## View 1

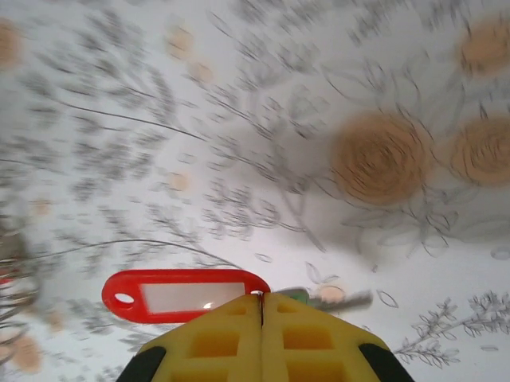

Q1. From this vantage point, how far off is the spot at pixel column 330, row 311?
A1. about 14.4 cm

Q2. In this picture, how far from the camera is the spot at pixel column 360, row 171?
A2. about 13.2 cm

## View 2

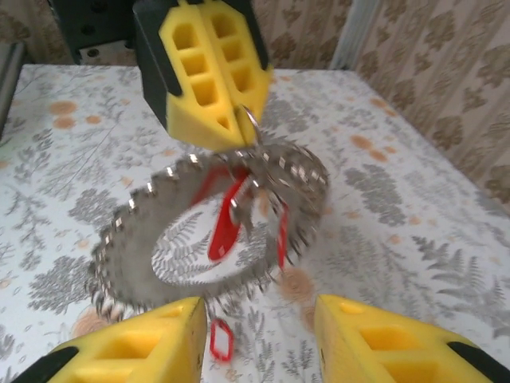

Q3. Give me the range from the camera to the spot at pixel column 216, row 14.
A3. about 13.2 cm

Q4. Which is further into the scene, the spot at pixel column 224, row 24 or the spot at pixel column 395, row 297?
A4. the spot at pixel column 395, row 297

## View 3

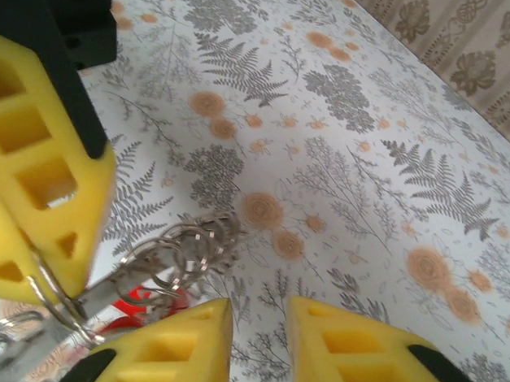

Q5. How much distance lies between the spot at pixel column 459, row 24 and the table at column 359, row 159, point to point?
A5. about 31.9 cm

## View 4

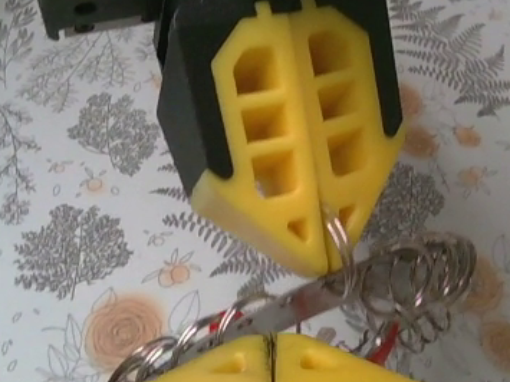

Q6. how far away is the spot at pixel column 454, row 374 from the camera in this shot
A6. about 29.6 cm

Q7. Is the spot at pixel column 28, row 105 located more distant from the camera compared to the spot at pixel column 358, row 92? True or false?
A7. true

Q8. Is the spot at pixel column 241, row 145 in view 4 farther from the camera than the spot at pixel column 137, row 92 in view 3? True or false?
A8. false

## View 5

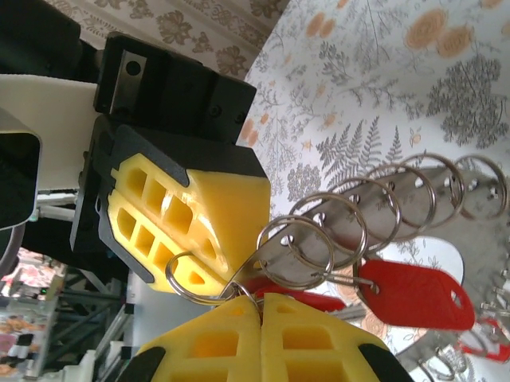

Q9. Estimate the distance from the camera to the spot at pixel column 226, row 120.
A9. about 15.4 cm

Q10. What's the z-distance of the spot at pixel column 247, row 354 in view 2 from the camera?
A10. about 28.1 cm

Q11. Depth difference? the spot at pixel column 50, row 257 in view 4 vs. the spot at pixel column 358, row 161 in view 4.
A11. about 17.7 cm

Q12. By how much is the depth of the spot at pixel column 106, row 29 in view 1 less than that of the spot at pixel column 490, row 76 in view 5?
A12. 7.8 cm

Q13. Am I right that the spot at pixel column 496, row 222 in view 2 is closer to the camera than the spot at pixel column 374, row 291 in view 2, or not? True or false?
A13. false

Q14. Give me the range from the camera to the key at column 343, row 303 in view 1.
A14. about 14.2 cm

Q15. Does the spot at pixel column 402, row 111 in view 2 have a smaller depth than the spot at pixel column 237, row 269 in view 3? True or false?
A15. false

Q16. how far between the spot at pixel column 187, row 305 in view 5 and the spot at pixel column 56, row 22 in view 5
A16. about 50.5 cm

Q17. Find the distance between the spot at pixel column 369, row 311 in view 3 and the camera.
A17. about 27.3 cm

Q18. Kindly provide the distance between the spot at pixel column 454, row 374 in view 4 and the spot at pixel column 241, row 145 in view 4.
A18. about 22.8 cm

